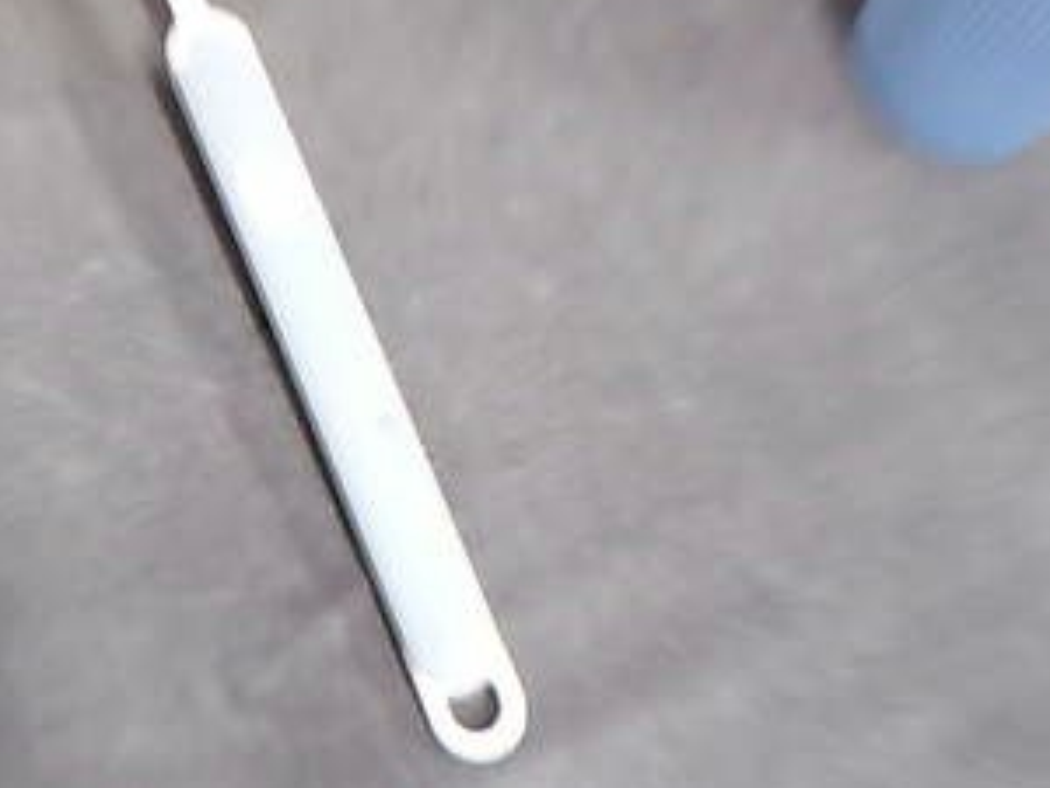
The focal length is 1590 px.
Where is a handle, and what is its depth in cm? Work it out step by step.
Location: (460, 670)
Edges: (196, 8), (497, 759)
Apparent span = √((497 − 196)² + (759 − 8)²) = 809 px
Actual span ≈ 16.9 cm
Distance = focal length × actual span / apparent span = 1590 × 16.9 / 809 = 33.2 cm
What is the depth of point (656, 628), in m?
0.334
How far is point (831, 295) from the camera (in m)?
0.379
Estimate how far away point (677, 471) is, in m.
0.350
